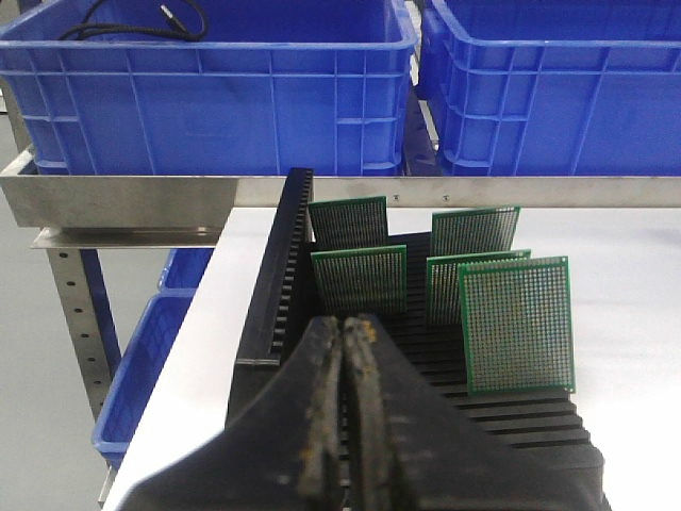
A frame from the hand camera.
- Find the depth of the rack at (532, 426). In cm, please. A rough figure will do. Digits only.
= 28
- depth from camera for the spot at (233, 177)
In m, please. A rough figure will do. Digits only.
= 0.58
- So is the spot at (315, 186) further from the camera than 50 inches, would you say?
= no
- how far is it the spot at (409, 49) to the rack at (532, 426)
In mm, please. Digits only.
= 363
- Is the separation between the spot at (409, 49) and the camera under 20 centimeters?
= no
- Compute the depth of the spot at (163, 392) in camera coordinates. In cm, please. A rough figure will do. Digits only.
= 34
